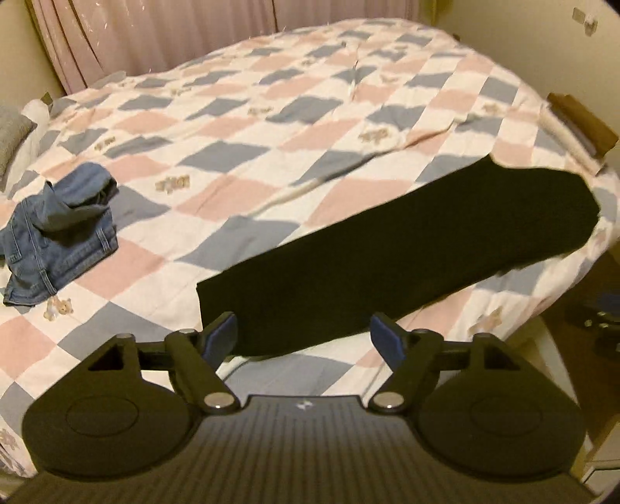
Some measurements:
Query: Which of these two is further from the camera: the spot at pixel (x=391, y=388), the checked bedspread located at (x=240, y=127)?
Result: The checked bedspread located at (x=240, y=127).
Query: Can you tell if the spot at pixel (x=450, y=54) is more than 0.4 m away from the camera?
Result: Yes.
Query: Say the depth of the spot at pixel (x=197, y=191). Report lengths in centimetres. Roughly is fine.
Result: About 57 cm.
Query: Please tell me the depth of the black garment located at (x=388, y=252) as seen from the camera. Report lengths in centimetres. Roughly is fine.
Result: About 44 cm.
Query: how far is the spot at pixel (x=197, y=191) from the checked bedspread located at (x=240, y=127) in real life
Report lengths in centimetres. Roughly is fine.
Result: About 24 cm.
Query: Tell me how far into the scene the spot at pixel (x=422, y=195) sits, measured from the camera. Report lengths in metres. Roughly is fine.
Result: About 0.49 m.
